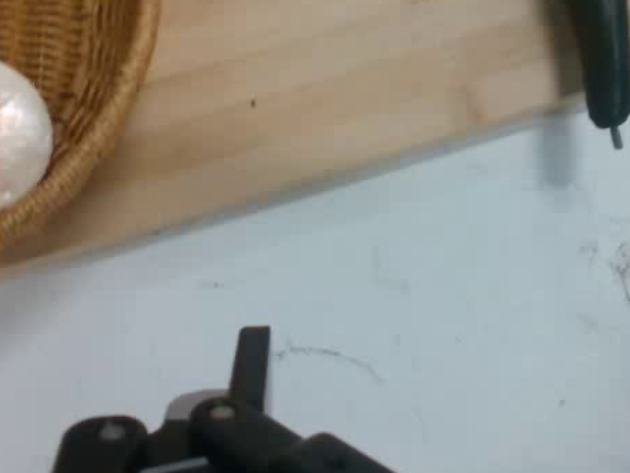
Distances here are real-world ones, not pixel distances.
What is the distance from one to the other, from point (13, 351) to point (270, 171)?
146 mm

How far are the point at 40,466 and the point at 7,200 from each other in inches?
4.96

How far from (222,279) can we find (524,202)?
0.150 m

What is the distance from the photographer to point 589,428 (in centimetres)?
38.7

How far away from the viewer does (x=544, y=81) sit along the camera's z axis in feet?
1.339

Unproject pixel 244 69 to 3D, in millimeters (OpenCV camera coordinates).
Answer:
(-35, -83, 410)

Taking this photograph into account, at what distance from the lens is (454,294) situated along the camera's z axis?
0.395 meters

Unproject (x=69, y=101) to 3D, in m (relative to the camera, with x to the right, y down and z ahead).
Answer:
(-0.115, -0.064, 0.389)

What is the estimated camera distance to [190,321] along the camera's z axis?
393 mm

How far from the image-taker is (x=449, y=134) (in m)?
0.404

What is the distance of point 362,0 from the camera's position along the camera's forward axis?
1.360 ft

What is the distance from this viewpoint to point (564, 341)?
1.287ft

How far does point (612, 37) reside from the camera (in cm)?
37.6

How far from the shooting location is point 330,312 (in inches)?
15.50

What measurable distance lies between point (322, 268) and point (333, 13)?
5.08 inches

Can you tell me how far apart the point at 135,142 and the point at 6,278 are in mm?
88

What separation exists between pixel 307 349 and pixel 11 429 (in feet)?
0.456

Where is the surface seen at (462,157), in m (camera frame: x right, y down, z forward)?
(0.072, -0.039, 0.406)
